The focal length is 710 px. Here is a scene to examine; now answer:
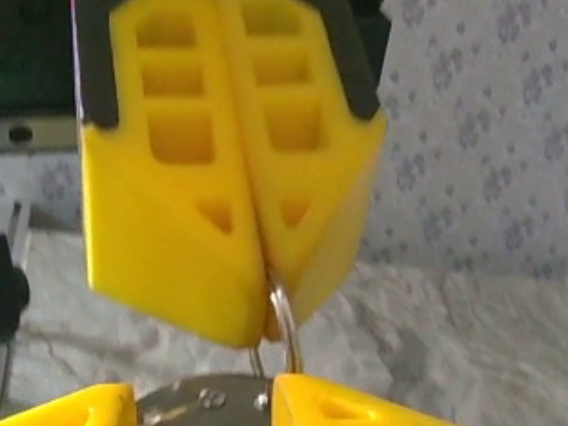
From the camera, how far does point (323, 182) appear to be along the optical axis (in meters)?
0.111

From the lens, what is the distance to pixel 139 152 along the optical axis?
0.106 meters

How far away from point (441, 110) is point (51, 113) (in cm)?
70.8

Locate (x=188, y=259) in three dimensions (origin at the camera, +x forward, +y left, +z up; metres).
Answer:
(0.104, 0.014, -0.007)

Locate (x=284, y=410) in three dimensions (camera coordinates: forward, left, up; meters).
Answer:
(0.087, 0.000, -0.023)

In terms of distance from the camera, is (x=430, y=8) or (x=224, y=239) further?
(x=430, y=8)

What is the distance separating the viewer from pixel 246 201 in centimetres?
10.7

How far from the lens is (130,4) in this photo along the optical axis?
0.121 meters

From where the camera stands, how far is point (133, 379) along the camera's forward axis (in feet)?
1.890

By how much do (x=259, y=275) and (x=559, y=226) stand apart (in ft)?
3.031

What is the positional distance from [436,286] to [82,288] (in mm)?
396

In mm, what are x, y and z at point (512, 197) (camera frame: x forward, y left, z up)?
(915, -278, 21)

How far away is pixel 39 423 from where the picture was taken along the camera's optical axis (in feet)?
0.257

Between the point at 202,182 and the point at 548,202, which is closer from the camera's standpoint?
the point at 202,182

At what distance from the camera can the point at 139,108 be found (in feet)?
0.362

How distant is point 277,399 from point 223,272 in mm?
20

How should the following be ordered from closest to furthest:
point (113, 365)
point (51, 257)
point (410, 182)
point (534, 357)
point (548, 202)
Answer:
1. point (113, 365)
2. point (51, 257)
3. point (534, 357)
4. point (410, 182)
5. point (548, 202)

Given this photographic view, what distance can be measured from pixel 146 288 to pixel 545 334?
2.492 ft

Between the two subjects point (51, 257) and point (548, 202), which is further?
point (548, 202)

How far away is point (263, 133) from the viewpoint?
4.46 inches

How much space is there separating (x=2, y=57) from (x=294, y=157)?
77 millimetres

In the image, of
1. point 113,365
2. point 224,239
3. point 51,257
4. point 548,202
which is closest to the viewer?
point 224,239

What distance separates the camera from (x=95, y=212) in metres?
0.110
